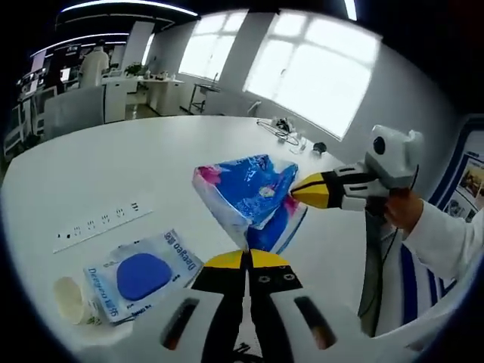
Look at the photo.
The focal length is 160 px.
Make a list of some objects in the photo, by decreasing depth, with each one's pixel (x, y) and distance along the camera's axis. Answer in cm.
green potted plant: [134, 69], 187.5 cm
small black device: [320, 147], 128.6 cm
blue oval object: [140, 275], 18.7 cm

